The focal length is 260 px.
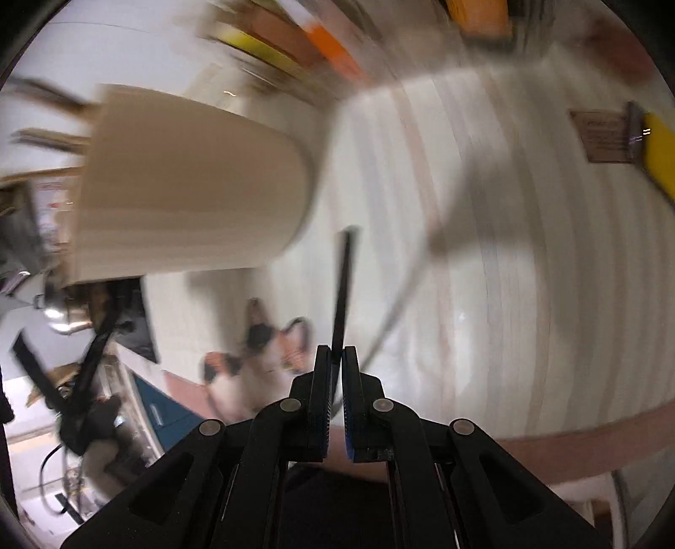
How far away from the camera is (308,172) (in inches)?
10.66

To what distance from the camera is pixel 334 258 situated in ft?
0.891

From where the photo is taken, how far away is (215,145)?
0.153 metres

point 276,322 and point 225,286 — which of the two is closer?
point 276,322

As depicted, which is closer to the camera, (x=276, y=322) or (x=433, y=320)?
(x=433, y=320)

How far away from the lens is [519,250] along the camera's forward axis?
177 mm

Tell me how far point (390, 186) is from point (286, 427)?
21.9 cm

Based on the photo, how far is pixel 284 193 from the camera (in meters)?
0.229

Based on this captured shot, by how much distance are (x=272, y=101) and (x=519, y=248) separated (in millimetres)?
343

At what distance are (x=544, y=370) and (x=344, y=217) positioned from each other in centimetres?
24.9

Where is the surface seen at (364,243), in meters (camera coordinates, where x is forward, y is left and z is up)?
(0.252, -0.027, 0.042)

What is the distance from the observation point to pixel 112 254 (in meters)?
0.120

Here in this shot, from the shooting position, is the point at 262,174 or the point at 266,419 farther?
the point at 262,174

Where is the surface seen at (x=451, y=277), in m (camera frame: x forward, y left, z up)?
(0.212, -0.100, 0.008)

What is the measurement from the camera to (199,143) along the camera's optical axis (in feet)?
0.465

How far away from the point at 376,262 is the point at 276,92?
27.3 cm

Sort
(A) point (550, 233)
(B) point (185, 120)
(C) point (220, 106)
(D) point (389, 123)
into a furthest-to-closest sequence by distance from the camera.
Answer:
(C) point (220, 106), (D) point (389, 123), (A) point (550, 233), (B) point (185, 120)

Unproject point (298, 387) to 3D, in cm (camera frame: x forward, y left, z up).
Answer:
(9.6, 1.5, -3.9)

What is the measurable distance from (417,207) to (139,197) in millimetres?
216

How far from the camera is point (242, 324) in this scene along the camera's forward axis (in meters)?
0.371

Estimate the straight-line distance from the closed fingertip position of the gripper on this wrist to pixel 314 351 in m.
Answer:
0.181

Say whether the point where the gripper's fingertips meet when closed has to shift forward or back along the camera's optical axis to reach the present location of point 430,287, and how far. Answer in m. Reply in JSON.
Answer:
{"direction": "forward", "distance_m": 0.094}

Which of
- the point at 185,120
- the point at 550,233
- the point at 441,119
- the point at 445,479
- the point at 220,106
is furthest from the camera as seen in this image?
the point at 220,106

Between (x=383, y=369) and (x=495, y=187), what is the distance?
0.205m

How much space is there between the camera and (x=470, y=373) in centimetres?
21.1

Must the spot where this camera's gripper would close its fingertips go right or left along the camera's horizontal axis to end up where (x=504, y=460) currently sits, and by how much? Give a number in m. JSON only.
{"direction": "right", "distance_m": 0.046}

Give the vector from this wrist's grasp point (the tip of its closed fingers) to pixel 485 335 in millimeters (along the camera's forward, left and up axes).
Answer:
(72, -130, -7)
